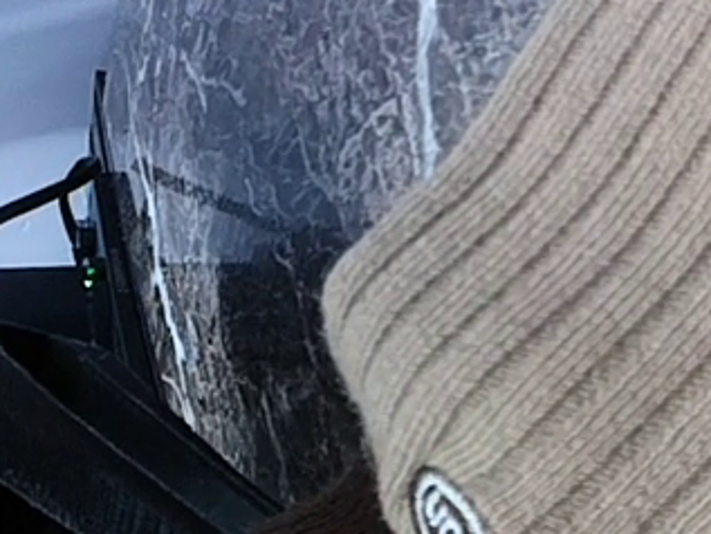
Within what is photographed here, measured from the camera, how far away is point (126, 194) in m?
0.354

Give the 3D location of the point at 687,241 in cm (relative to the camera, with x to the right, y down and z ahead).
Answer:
(2.8, -0.3, 6.2)

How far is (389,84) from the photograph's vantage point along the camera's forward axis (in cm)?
11.6

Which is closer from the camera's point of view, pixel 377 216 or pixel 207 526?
pixel 207 526

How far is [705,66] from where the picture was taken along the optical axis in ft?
0.198

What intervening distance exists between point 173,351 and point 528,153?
199mm

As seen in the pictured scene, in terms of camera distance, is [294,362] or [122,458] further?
[294,362]

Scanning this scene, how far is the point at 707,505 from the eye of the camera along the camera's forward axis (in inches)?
2.21

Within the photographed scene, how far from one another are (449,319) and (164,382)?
208 mm

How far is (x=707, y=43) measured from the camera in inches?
2.37

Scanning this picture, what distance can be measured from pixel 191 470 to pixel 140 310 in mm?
200

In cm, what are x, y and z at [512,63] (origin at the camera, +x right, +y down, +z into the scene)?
(1.7, -2.3, 8.4)

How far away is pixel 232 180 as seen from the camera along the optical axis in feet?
0.629

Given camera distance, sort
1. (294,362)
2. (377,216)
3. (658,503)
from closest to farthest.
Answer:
1. (658,503)
2. (377,216)
3. (294,362)

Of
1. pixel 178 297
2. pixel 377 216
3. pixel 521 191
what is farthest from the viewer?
pixel 178 297

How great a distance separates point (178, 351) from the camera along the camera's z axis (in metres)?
0.250

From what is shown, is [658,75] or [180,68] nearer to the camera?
[658,75]

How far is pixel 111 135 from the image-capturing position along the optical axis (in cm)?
41.0

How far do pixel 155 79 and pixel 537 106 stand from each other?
240mm

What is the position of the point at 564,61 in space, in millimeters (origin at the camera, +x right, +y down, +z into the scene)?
(21, -22, 77)

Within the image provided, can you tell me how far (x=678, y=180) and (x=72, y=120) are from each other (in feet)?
1.740

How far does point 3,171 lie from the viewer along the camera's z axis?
0.541 metres
